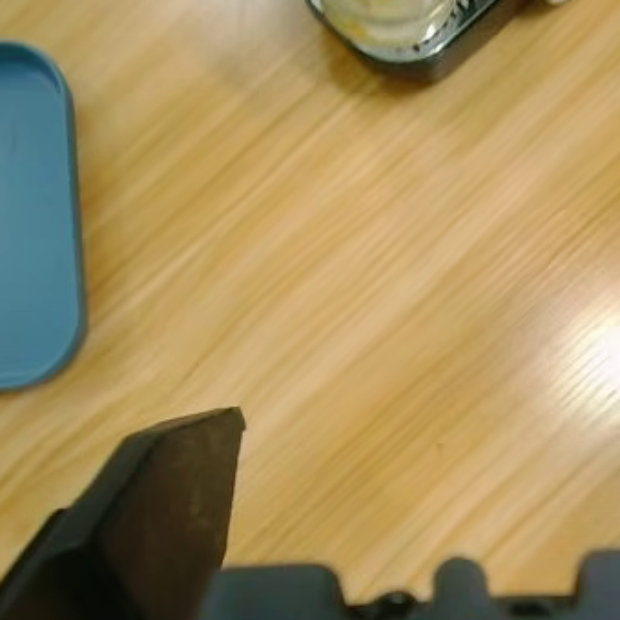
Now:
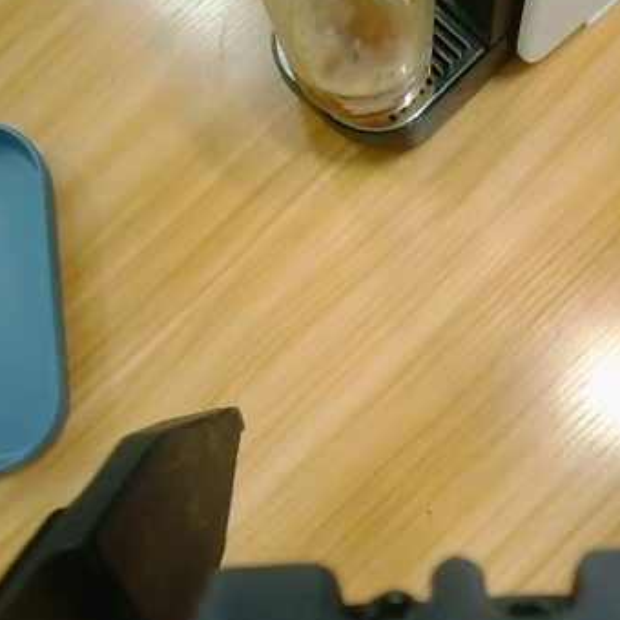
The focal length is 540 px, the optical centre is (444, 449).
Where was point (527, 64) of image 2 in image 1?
[551, 5]
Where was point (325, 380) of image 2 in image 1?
[340, 312]
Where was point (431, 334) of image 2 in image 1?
[446, 271]
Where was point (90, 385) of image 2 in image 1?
[108, 308]
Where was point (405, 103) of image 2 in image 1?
[428, 34]
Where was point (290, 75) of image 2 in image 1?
[316, 3]
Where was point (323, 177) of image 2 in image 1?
[344, 109]
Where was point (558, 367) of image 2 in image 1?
[570, 309]
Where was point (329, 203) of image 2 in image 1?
[349, 135]
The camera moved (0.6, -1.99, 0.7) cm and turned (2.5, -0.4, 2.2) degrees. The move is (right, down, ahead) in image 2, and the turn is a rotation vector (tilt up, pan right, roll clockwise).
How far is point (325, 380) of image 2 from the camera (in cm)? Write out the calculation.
Match in image 1: (340, 312)
Lens distortion: small
With the camera's turn undone = (340, 312) rotated by (-2.5, 0.4, -2.2) degrees = (340, 341)
Shift in y = 341 - 380 = -39 px
Pixels from centre = 341 - 449 = -108 px
Depth = (focal length × move down - pixels from centre × move ahead) / shift = (540 × (-1.99) - (-108) × 0.7) / (-39) = (-1074.6 - (-75.6)) / (-39) = -999 / (-39) = 25.6 cm
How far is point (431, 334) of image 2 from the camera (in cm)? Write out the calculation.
Match in image 1: (446, 271)
Lens distortion: small
With the camera's turn undone = (446, 271) rotated by (-2.5, 0.4, -2.2) degrees = (443, 297)
Shift in y = 297 - 334 = -37 px
Pixels from centre = 297 - 449 = -152 px
Depth = (focal length × move down - pixels from centre × move ahead) / shift = (540 × (-1.99) - (-152) × 0.7) / (-37) = (-1074.6 - (-106.4)) / (-37) = -968.2 / (-37) = 26.2 cm
